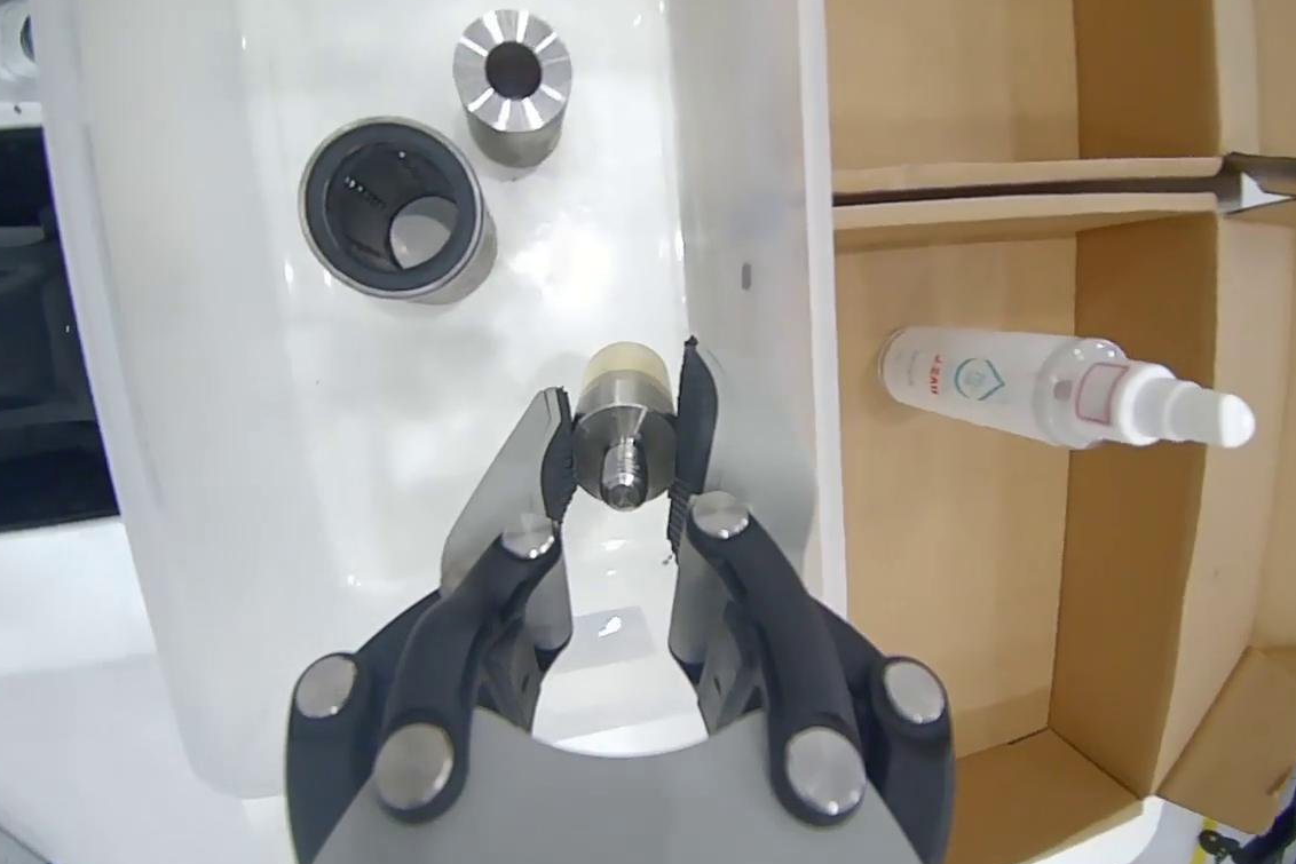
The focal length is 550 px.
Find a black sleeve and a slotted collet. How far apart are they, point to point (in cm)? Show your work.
Black sleeve: pixel (394, 211), depth ≈ 21.2 cm
Slotted collet: pixel (513, 82), depth ≈ 17.6 cm
Gap across the image ≈ 6.3 cm
Depth gap = 21.2 − 17.6 = 3.6 cm
Straight-line distance = √(gap across the image² + depth gap²) = √(6.3² + 3.6²) = 7.3 cm
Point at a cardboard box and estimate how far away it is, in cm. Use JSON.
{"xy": [961, 611], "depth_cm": 30.4}
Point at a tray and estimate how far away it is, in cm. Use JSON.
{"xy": [332, 518], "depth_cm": 23.3}
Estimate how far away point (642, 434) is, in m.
0.12
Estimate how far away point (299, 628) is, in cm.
22.0
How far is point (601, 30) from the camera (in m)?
0.22
